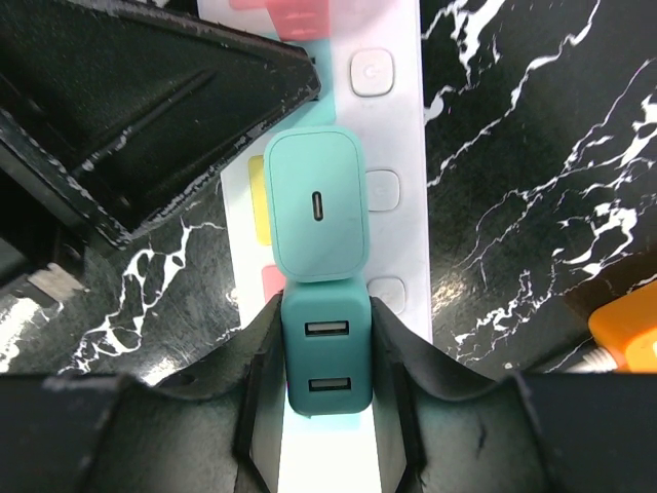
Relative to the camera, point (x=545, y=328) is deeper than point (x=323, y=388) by 4.4 inches.
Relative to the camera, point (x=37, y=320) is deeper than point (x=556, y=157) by 1.4 inches.
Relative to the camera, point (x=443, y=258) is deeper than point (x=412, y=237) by 2.2 inches.
